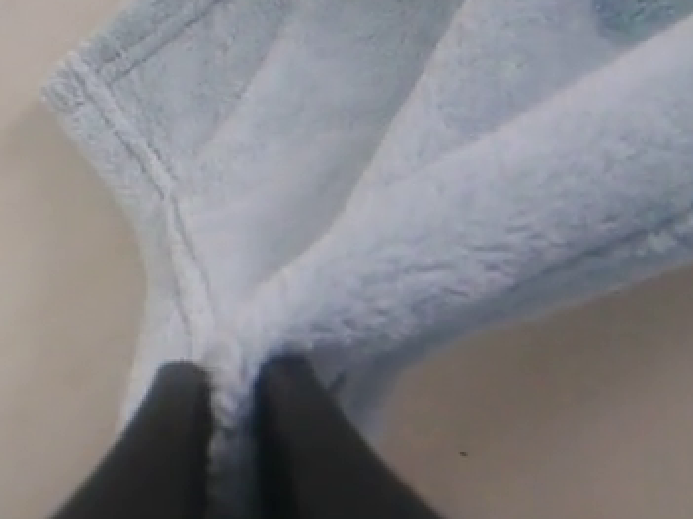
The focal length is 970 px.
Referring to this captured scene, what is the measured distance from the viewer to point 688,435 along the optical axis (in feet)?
0.985

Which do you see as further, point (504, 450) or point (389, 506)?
point (504, 450)

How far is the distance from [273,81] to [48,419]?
142 millimetres

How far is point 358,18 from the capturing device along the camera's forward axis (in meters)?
0.320

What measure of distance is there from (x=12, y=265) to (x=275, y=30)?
12.9 centimetres

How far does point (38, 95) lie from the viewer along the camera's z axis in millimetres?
354

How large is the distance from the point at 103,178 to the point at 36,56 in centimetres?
6.1

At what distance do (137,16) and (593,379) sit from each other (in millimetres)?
190

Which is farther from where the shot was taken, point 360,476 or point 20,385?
point 20,385

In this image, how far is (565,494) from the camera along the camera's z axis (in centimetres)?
30.4

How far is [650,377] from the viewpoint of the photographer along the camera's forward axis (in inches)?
11.96

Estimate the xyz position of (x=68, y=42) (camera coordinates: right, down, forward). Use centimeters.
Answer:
(-10.5, -8.2, 35.5)

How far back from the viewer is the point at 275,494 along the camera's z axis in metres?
0.094

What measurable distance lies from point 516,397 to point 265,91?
0.126 metres

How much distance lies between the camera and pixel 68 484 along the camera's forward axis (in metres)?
0.333

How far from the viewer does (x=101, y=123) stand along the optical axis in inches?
13.12

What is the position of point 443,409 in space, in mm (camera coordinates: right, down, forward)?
(30, 47, 314)

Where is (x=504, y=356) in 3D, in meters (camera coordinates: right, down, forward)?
(0.048, 0.030, 0.312)

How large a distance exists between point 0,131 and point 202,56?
89mm

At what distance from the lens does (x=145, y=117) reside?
0.331 m

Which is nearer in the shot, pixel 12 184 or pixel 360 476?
pixel 360 476
